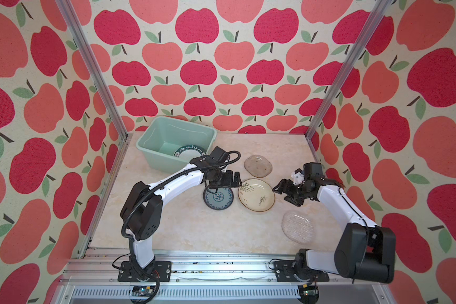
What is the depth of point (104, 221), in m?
0.886
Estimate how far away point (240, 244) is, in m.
0.825
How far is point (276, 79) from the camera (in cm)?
100.0
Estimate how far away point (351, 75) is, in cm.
93.0
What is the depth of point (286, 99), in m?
1.086
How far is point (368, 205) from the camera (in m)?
0.807
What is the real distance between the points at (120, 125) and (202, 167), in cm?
78.9
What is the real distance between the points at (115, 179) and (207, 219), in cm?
54.3
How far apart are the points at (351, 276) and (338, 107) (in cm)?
84.6
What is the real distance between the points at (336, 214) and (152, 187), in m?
0.503
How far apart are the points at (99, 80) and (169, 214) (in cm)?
74.2
